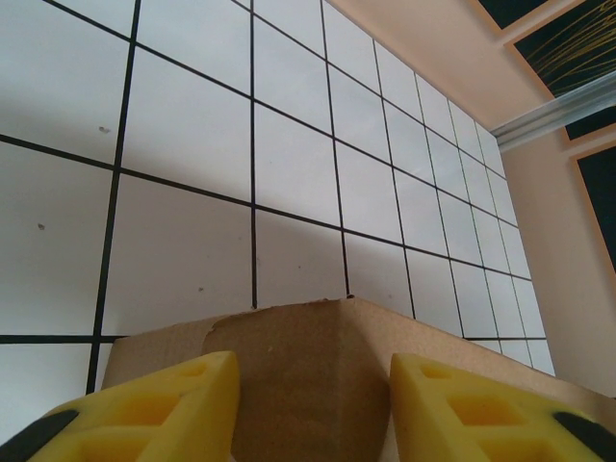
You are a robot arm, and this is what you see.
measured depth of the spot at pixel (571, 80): 68.5 cm
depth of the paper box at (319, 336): 8.9 cm
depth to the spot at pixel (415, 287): 41.3 cm
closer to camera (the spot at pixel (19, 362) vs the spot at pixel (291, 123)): The spot at pixel (19, 362)
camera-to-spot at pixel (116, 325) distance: 20.6 cm
